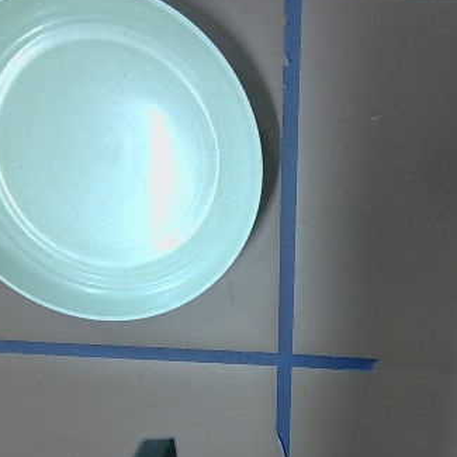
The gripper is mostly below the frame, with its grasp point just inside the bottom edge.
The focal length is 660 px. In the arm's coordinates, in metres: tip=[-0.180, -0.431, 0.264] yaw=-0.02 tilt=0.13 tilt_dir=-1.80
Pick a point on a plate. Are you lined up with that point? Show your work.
Plate: pixel (92, 134)
Where the gripper would land: (363, 216)
Gap right in the picture: about -0.161 m
Gap up in the picture: about 0.055 m
Picture right, in the arm's axes = (cos(yaw), sin(yaw)) = (cos(-0.02), sin(-0.02)) = (1.000, -0.020)
Picture up, in the arm's axes = (-sin(yaw), cos(yaw)) = (0.020, 1.000)
Move = gap right * picture right + gap up * picture up = -0.161 * (1.000, -0.020) + 0.055 * (0.020, 1.000) = (-0.160, 0.058) m
Goal = tip + move = (-0.180, -0.431) + (-0.160, 0.058) = (-0.340, -0.373) m
Length of the move = sqrt((-0.160)^2 + 0.058^2) = 0.170 m
Lined up (within 0.02 m)? 0.170 >= 0.02, so no
